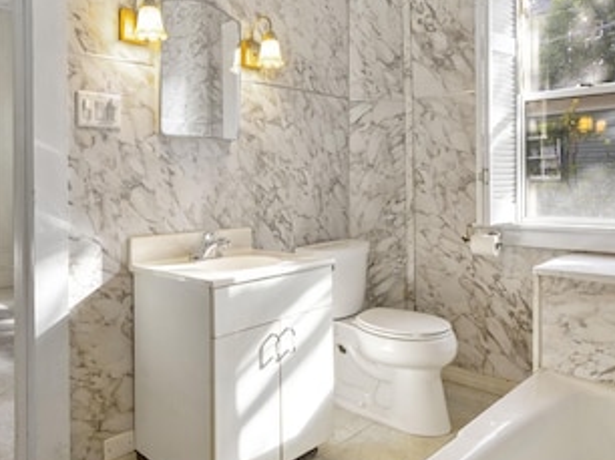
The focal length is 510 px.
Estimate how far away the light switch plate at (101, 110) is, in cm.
190.3
